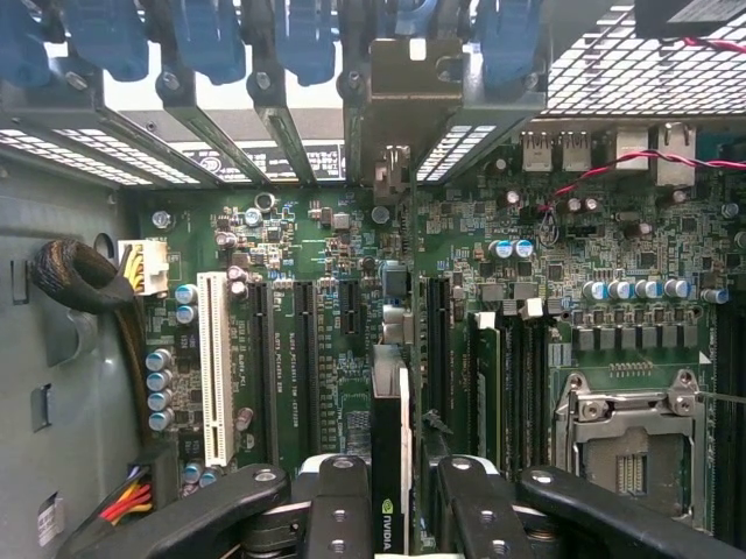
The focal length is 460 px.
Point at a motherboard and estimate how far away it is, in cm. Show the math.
Location: (550, 320)
Edge pixels: (146, 306), (716, 344)
Size in pixels = √((716 - 146)² + (344 - 306)²) = 571 px
Physical size ≈ 27.6 cm
Distance = focal length × physical size / size in pixels = 460 × 27.6 / 571 = 22.2 cm
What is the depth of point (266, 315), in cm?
20.9
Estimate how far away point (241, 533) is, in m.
0.089
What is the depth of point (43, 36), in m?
0.094
